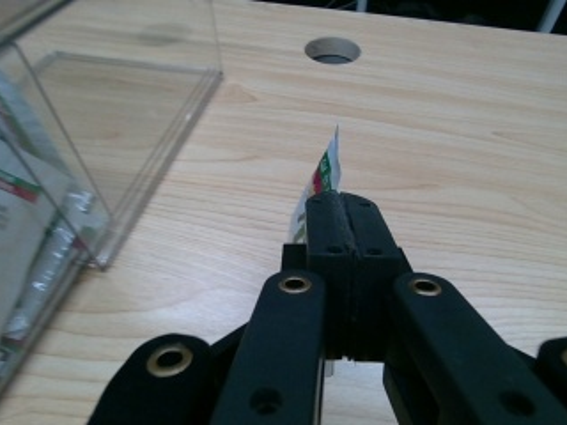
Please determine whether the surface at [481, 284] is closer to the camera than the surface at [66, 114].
No.
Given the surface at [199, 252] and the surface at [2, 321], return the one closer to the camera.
The surface at [2, 321].
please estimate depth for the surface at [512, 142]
25.5 cm.
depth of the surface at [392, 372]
7.6 cm.
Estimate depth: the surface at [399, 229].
21.0 cm.
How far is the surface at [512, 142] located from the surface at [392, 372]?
23.8 cm.
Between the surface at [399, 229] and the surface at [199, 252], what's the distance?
10.9 cm.
